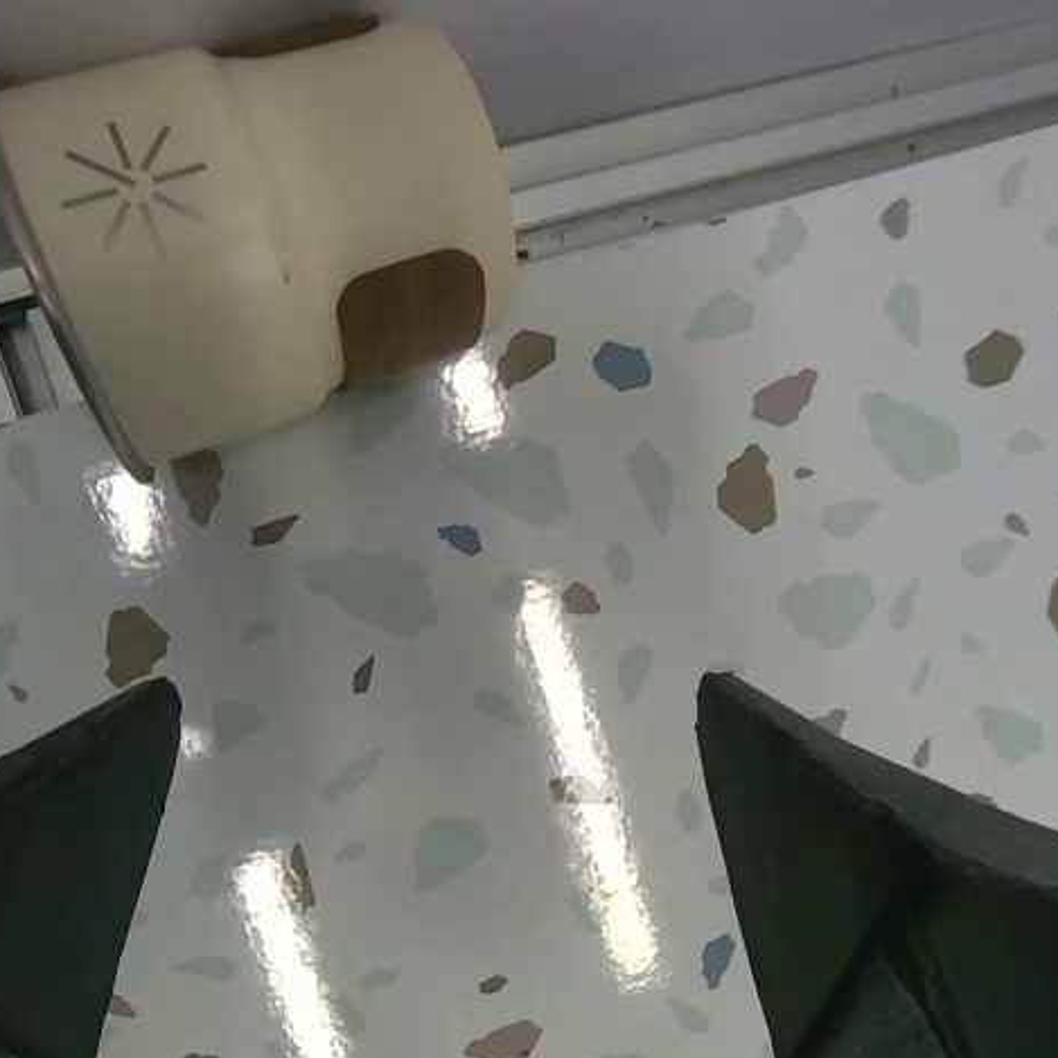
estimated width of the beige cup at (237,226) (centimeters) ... 8.3
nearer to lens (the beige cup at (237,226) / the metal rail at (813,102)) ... beige cup
